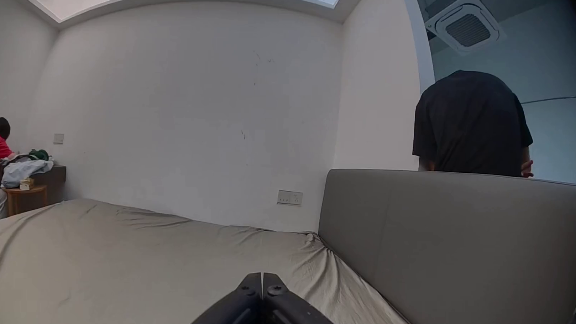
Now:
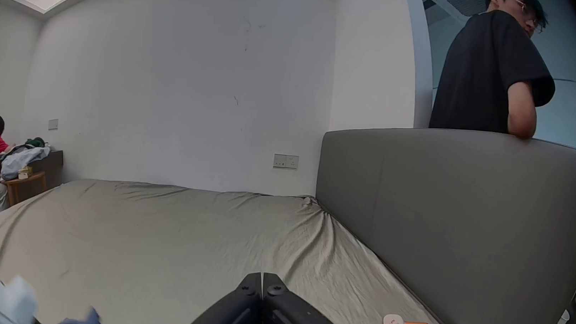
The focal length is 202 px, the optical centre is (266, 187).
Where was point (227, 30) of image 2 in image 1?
[237, 63]
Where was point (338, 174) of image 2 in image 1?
[342, 213]
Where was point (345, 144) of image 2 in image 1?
[350, 183]
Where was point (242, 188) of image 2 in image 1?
[245, 223]
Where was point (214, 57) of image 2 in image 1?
[224, 89]
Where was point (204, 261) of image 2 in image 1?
[209, 299]
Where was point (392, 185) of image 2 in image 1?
[398, 226]
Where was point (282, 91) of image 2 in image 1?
[288, 128]
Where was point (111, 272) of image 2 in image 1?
[115, 305]
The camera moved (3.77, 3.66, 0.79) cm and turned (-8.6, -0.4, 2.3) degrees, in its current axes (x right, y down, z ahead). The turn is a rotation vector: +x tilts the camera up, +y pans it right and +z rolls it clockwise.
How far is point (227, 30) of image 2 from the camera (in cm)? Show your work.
Same point in image 1: (237, 63)
Lens distortion: too large to triangulate
Depth by eye ≈ 117.6 cm
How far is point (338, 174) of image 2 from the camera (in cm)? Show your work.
Same point in image 1: (342, 213)
Lens distortion: small
Without the rotation = (342, 213) rotated by (8.6, 0.4, -2.3) degrees = (343, 179)
Shift in x = 343 - 338 = 5 px, too small to triangulate
Depth by eye ≈ 110.0 cm
